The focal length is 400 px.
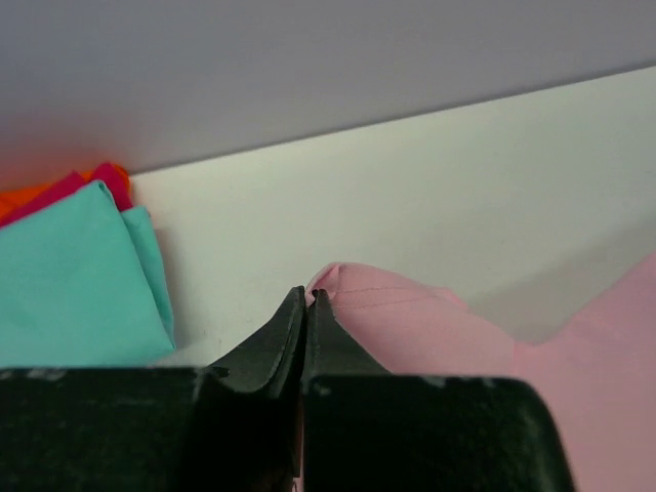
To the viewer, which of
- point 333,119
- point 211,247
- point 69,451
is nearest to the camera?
point 69,451

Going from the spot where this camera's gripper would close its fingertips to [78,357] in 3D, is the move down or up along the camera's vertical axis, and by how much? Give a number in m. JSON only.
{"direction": "down", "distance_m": 0.082}

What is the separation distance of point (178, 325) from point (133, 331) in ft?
0.279

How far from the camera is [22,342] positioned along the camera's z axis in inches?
15.01

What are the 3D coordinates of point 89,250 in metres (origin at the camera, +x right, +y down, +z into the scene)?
(-0.243, 0.000, 0.412)

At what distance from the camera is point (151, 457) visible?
0.095 ft

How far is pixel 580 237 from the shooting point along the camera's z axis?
0.462 meters

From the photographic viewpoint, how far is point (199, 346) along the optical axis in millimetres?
441

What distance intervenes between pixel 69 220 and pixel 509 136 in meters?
0.549

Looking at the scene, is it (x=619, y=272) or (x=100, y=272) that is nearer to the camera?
(x=100, y=272)

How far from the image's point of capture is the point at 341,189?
0.522 meters

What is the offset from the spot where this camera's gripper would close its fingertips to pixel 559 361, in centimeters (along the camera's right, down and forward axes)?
(22.4, 8.7, 22.5)

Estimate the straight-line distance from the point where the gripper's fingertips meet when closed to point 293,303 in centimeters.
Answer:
2.7

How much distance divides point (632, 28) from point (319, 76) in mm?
410

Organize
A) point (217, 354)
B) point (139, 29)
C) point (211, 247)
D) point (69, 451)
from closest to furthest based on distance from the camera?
point (69, 451) < point (139, 29) < point (217, 354) < point (211, 247)

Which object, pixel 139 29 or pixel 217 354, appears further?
pixel 217 354

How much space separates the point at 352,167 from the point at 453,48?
0.186 m

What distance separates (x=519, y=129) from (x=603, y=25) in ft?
0.490

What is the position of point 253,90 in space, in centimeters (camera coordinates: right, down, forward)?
(-8.4, -18.7, 47.0)

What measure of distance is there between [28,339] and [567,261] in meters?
0.565

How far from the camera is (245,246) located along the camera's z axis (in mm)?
496

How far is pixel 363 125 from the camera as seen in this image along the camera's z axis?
568mm

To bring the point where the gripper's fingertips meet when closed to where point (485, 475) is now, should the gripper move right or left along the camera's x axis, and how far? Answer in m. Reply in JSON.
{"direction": "right", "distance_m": 0.016}

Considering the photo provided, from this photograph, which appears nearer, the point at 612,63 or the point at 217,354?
the point at 217,354

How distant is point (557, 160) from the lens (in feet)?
1.686

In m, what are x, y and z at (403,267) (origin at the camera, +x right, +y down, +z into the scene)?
(0.089, 0.019, 0.464)

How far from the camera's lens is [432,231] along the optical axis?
1.583 feet
